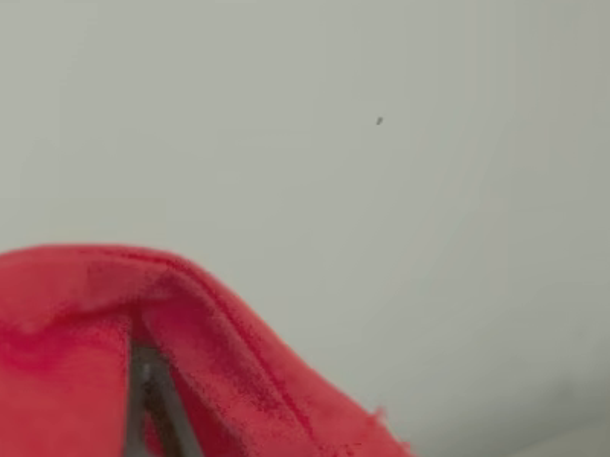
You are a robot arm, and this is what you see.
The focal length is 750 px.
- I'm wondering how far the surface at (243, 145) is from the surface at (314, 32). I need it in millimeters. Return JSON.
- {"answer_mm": 75}
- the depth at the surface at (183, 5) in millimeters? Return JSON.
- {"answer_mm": 390}
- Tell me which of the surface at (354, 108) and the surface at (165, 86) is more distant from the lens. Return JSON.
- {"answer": "surface at (354, 108)"}
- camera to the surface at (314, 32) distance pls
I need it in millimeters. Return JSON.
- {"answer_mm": 452}
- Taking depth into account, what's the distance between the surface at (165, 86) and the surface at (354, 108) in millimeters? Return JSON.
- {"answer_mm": 138}
